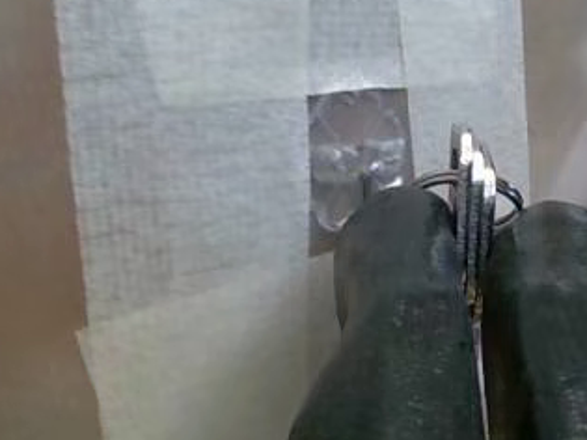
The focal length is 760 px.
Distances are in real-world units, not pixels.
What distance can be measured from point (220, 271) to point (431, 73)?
0.155 feet

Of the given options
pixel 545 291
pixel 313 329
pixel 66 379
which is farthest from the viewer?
pixel 313 329

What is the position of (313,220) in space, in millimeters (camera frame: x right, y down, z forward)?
(3, 0, 114)

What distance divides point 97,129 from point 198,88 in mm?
14

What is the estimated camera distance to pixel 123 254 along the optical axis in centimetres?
9.7

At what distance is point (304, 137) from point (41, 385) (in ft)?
0.15

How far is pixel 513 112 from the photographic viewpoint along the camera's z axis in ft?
0.45

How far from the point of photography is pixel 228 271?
107 millimetres

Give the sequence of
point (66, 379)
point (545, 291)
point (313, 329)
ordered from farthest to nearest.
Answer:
point (313, 329) > point (66, 379) > point (545, 291)

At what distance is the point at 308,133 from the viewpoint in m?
0.11

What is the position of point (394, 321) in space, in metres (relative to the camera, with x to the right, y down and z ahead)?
(0.010, 0.010, 0.077)

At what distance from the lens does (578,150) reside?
156mm

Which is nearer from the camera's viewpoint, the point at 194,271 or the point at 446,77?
the point at 194,271

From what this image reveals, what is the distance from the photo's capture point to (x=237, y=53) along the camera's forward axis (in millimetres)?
101

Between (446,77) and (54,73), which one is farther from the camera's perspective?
(446,77)

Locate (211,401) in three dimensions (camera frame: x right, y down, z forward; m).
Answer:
(-0.011, 0.025, 0.110)

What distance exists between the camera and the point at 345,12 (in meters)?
0.11

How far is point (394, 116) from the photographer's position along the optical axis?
11.9 cm

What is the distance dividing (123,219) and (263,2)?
3.3cm

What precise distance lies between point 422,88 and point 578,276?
0.05 meters

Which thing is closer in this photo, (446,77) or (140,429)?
(140,429)

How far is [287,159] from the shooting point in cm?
10.9

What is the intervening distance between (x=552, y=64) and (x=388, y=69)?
0.148 feet
